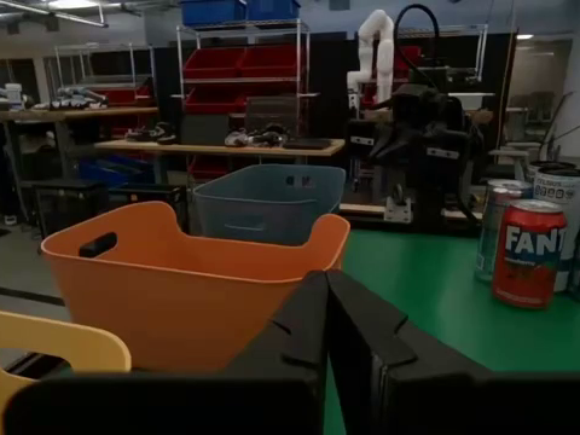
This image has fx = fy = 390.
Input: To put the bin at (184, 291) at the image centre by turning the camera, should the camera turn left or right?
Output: left
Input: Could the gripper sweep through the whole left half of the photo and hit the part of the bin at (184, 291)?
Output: yes
